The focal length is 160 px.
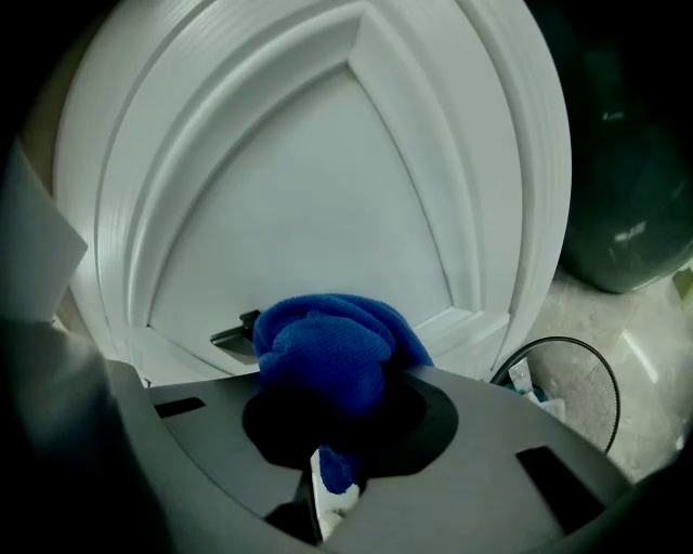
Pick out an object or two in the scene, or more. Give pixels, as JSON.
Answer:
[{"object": "dark green bin", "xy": [628, 226]}, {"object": "white sink cabinet", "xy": [313, 196]}, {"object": "mesh trash bin", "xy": [564, 352]}, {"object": "small black drawer handle", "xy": [234, 332]}, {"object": "bunched blue cloth", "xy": [324, 345]}]

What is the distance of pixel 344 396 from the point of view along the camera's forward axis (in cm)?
5.9
